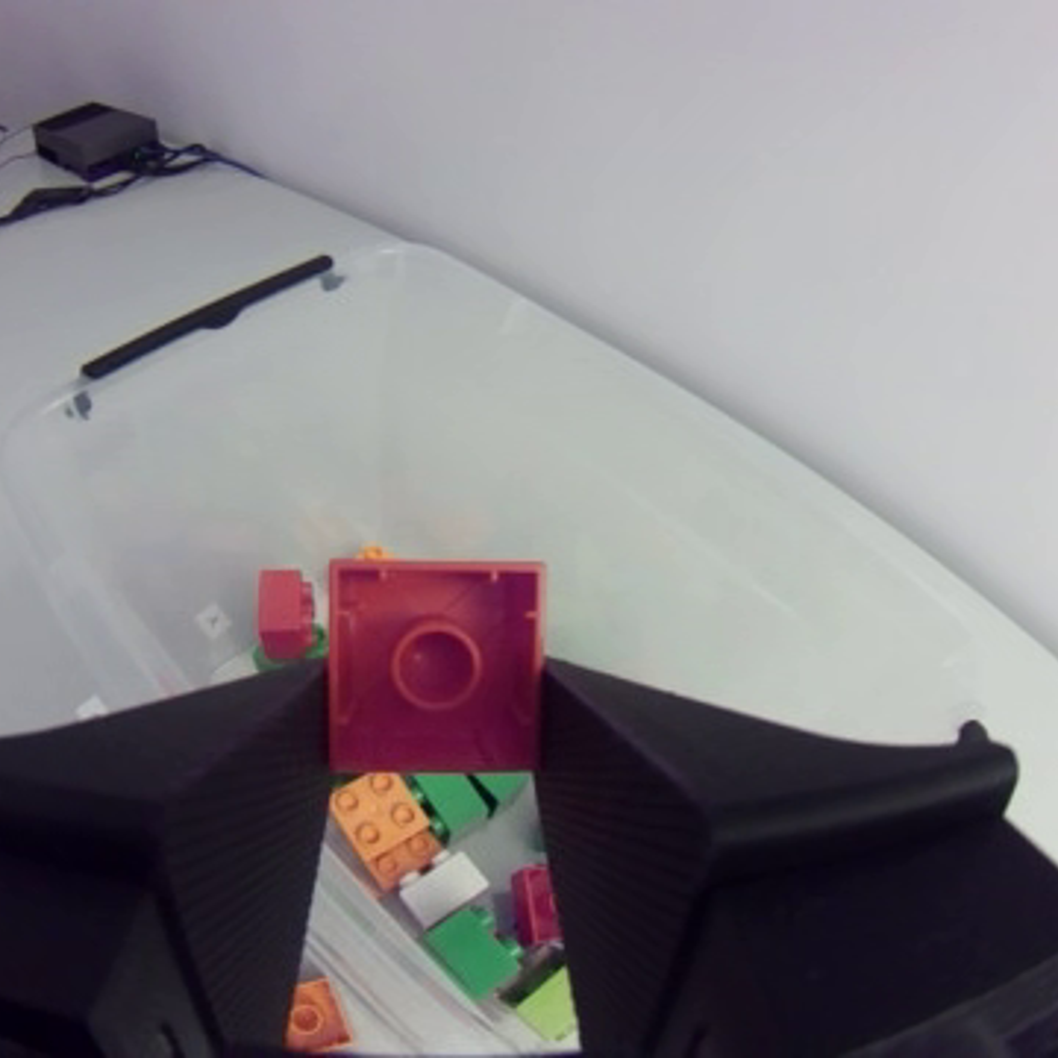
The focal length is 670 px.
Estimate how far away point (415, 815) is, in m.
0.243
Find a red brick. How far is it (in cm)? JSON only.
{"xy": [433, 662], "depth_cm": 9.9}
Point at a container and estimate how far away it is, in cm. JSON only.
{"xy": [709, 515], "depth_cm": 21.9}
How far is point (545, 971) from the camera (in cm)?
19.0
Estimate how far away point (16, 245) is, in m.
0.619
